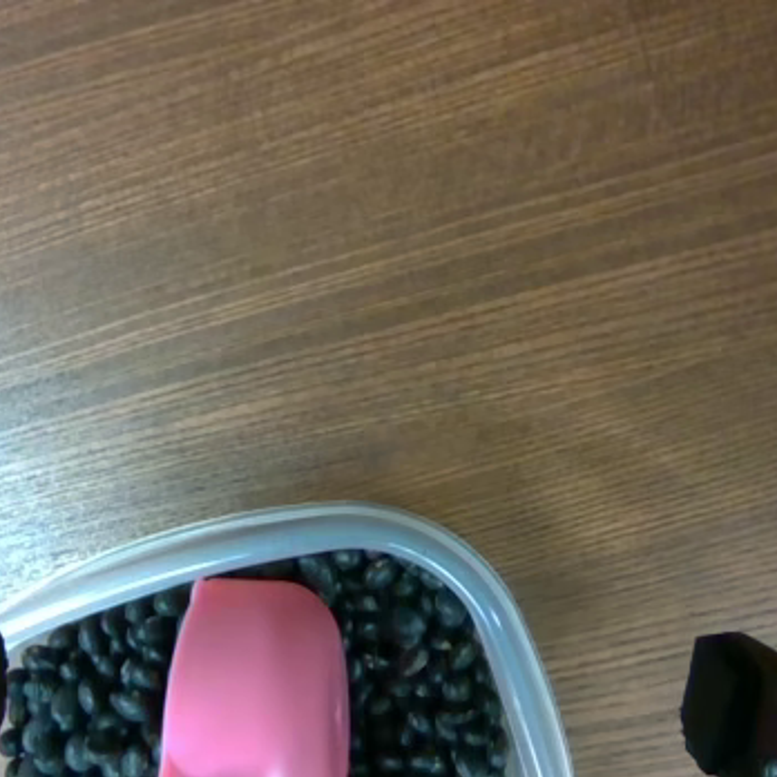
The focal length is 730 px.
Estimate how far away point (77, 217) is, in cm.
25.8
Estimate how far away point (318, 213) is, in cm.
24.5
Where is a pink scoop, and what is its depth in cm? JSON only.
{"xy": [257, 691], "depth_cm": 16.8}
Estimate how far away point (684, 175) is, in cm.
22.9
